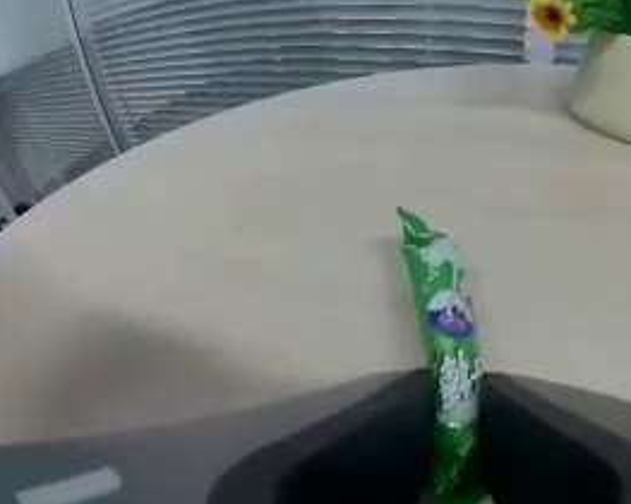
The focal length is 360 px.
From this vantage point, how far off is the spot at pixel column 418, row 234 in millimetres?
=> 132 mm
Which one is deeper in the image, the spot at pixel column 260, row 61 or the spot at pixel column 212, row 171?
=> the spot at pixel column 260, row 61
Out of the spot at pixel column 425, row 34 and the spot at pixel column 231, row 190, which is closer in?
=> the spot at pixel column 231, row 190
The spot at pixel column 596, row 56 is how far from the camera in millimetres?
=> 181 mm
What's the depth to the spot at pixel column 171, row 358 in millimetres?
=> 156 mm
